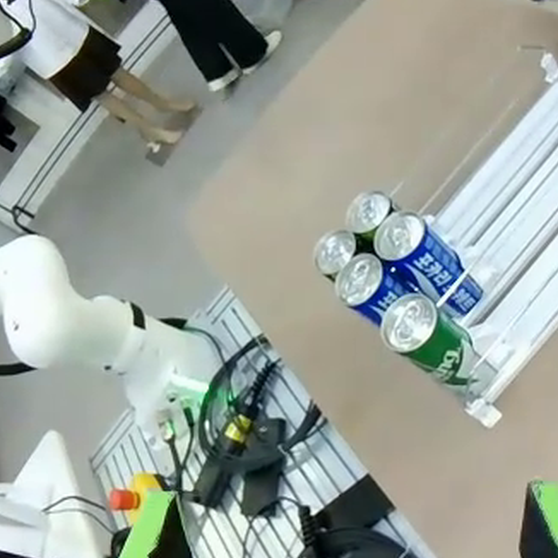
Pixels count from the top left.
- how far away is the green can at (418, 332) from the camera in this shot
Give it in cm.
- 50.4 centimetres
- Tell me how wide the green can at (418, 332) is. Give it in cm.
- 4.7 centimetres
